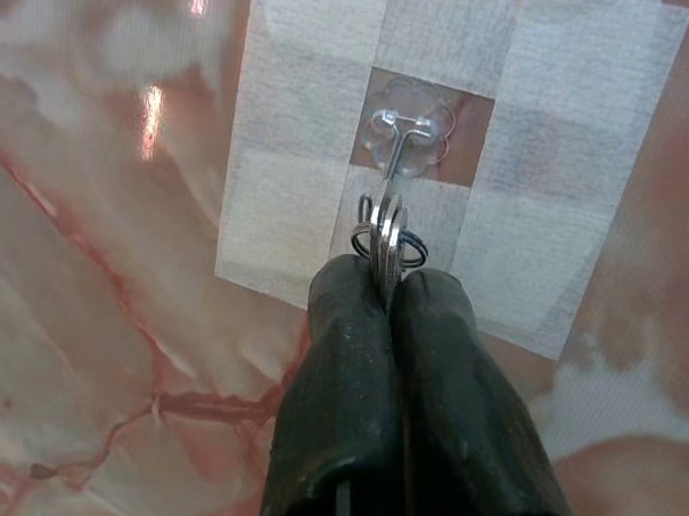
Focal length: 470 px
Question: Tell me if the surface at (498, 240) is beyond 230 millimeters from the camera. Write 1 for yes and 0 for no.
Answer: 0

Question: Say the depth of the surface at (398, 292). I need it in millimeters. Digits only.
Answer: 104

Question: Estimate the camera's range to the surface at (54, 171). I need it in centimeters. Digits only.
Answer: 15

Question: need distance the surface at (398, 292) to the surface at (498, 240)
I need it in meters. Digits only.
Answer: 0.03

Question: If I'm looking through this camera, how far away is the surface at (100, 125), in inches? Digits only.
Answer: 5

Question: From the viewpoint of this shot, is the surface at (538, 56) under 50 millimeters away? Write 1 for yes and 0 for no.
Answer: 0

